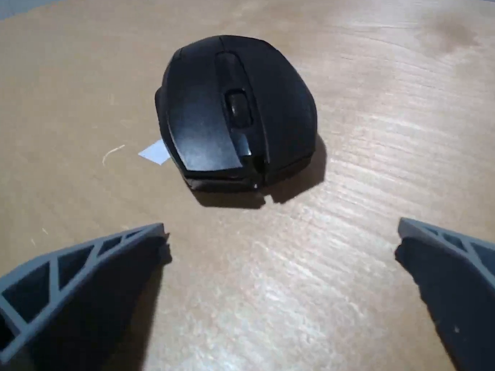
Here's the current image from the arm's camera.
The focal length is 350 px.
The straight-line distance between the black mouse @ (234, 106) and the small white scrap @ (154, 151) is 5 centimetres.
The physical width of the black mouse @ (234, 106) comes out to 6 centimetres.
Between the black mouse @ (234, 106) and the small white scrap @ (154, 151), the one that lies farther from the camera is the small white scrap.
